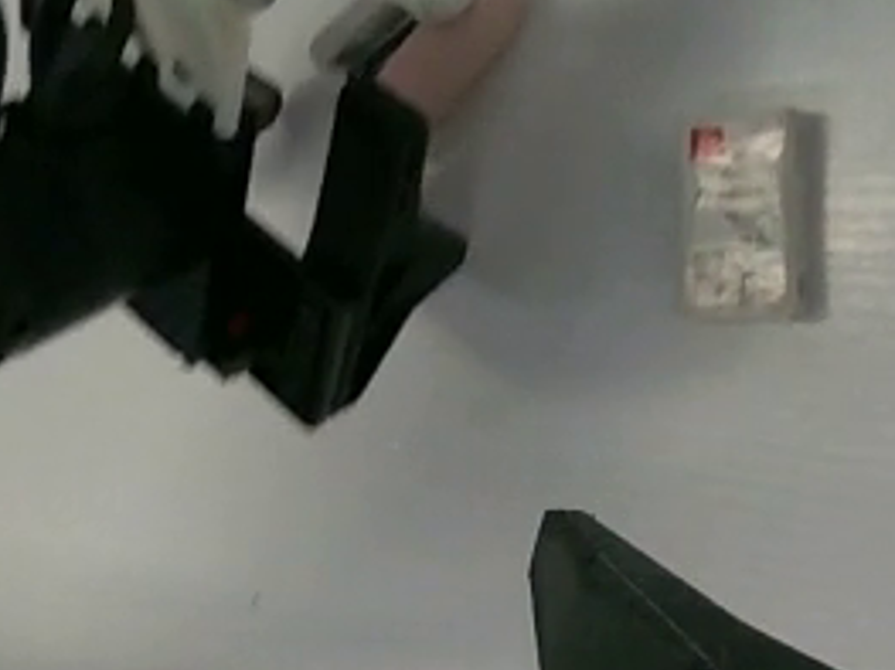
[INFO] longest side of the eraser: 2.0 inches
[INFO] grip width for the eraser: 1.4 inches
[INFO] lens-to-stapler distance: 15.1 inches
